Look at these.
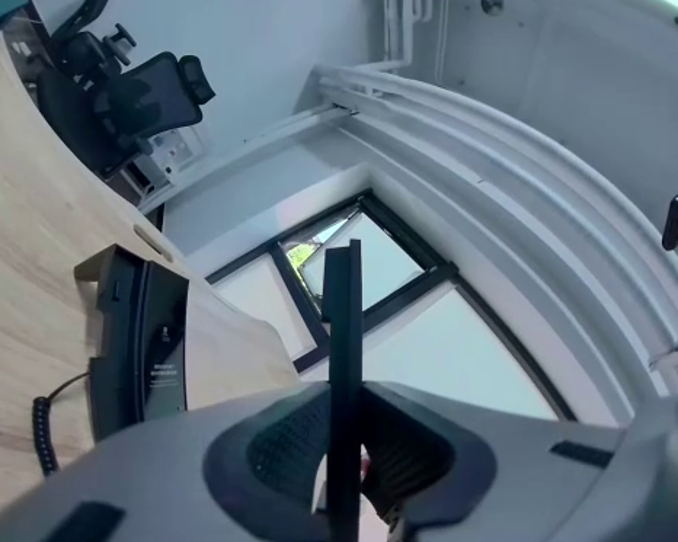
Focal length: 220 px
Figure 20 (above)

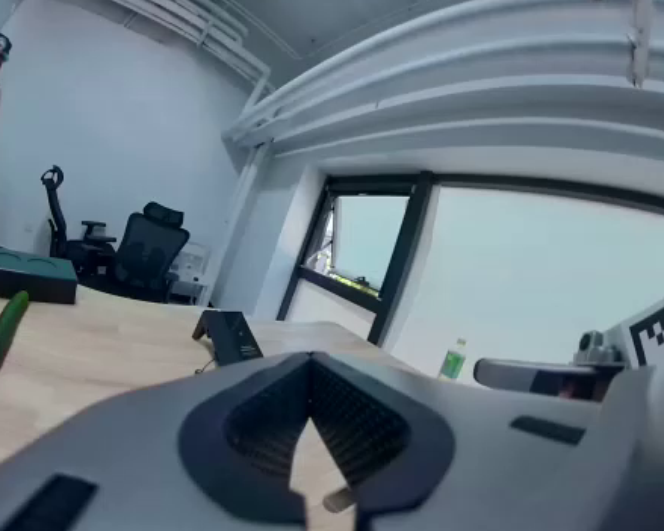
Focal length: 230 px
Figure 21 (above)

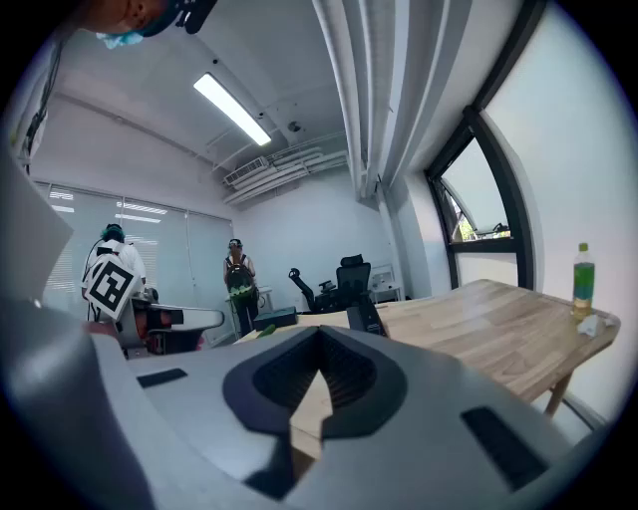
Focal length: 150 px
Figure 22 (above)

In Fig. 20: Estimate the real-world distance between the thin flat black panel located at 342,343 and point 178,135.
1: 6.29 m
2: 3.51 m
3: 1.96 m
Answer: 3
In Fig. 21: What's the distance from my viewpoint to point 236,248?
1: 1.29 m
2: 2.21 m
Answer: 2
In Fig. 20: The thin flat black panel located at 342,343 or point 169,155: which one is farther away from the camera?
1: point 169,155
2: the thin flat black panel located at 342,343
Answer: 1
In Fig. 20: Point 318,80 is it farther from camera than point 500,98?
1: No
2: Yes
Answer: 2
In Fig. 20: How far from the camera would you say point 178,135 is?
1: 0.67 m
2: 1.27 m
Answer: 2
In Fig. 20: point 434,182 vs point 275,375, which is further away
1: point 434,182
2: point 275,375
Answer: 1
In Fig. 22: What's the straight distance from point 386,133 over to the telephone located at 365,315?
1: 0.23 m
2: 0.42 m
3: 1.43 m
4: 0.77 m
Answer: 3
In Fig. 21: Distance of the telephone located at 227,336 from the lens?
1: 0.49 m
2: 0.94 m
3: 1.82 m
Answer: 1
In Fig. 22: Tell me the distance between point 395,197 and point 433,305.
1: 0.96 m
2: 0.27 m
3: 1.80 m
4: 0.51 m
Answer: 3
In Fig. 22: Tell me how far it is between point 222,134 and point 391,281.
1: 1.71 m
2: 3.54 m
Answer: 2
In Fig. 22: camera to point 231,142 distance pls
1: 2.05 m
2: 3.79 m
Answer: 1
